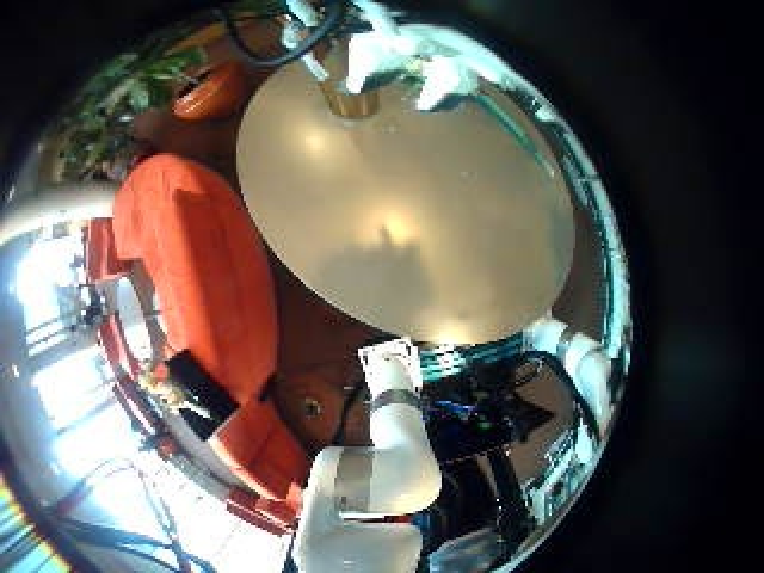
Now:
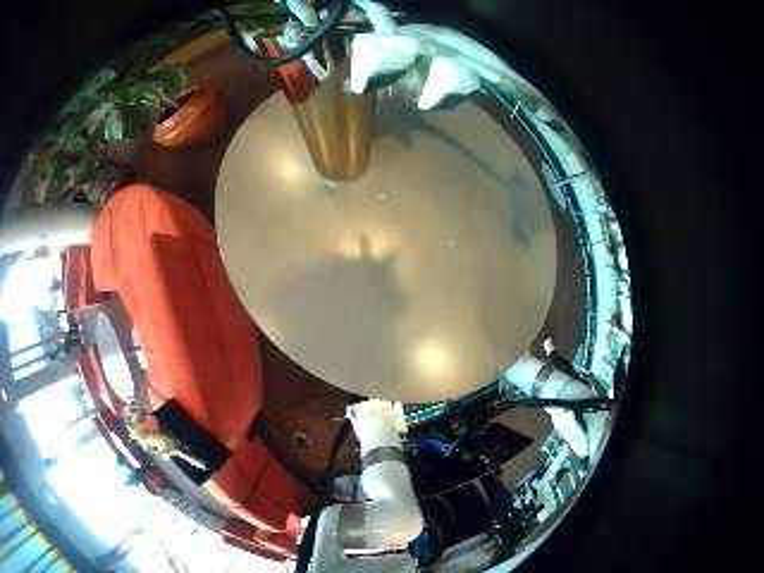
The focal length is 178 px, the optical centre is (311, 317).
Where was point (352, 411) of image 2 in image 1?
[364, 356]
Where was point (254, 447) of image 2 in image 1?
[264, 410]
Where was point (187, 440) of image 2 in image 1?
[196, 388]
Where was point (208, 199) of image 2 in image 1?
[230, 163]
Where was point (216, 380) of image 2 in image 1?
[230, 332]
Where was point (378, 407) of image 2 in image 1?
[393, 351]
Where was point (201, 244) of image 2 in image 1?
[224, 207]
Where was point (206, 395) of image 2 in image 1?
[220, 346]
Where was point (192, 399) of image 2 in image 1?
[205, 350]
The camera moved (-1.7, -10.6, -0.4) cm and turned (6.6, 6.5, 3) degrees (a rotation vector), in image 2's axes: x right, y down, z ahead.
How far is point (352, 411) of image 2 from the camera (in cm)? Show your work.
Match in image 1: (364, 356)
Lens distortion: too large to triangulate
Estimated depth ≈ 41.8 cm
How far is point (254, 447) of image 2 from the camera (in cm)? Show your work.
Match in image 1: (264, 410)
Lens distortion: too large to triangulate
Estimated depth ≈ 118.6 cm
